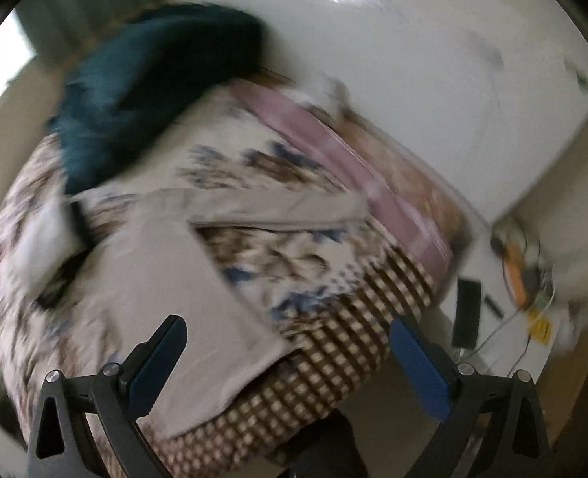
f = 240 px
How far does the camera sit from the point at (349, 214)?
A) 19.9 inches
B) 39.5 inches
C) 10.1 inches
A)

Straight-line distance, the point at (349, 214) to the point at (258, 274)?
A) 9.0 inches
B) 2.5 inches
C) 4.8 inches
A)

The point at (433, 246) vs the point at (118, 272), which is nearer the lens?
A) the point at (118, 272)
B) the point at (433, 246)
A)

How far back from the lens is the point at (237, 253)?
A) 33.3 inches
B) 5.5 inches
C) 10.0 inches
D) 18.2 inches
D)

Tell me the distance from the viewpoint to the point at (392, 275).
A) 152.4 inches
B) 17.8 inches
C) 74.6 inches
D) 36.5 inches
B)

